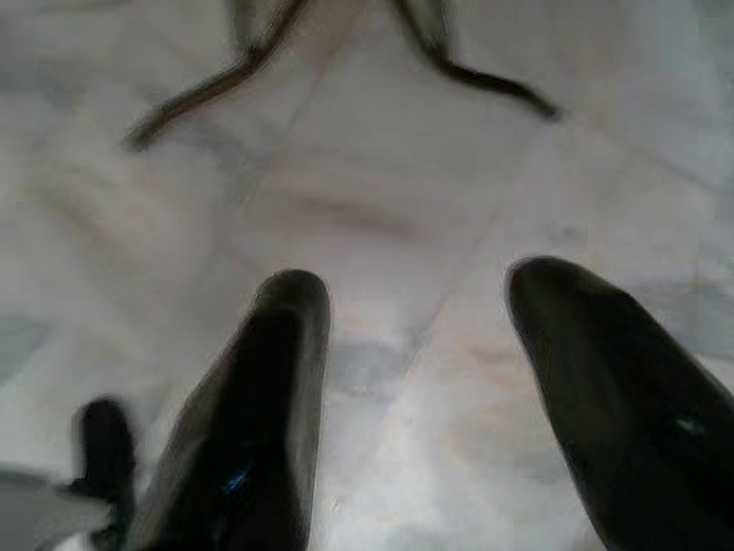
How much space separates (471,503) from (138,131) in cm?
72.2

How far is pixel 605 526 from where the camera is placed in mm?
70

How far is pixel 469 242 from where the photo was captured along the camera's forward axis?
66.7 centimetres

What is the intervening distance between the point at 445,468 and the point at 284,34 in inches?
22.15

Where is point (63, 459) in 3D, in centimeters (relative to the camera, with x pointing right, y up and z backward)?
(-38.2, -23.1, -58.5)

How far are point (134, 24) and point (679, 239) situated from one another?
979mm

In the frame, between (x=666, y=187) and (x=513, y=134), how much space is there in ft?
0.904

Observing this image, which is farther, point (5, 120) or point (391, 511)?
point (5, 120)

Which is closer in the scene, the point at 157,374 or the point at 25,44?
the point at 157,374

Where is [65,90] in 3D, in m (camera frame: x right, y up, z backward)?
(-0.509, 0.312, -0.777)

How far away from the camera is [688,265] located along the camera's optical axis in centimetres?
73.8

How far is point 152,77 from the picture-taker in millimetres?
753

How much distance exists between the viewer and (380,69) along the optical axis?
0.745 meters

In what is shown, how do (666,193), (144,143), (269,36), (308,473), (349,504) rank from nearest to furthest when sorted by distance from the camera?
1. (308,473)
2. (269,36)
3. (349,504)
4. (144,143)
5. (666,193)

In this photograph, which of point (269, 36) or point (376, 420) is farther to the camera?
point (376, 420)

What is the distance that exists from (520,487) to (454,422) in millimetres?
122

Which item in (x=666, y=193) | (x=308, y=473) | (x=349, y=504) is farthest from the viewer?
(x=666, y=193)

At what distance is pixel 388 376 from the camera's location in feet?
2.065

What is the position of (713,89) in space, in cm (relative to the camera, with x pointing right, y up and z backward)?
(59.7, 32.0, -79.6)

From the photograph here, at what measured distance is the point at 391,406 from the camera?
0.624m

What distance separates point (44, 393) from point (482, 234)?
0.621m

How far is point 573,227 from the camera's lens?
2.318 ft

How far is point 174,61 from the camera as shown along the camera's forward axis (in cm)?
75.6
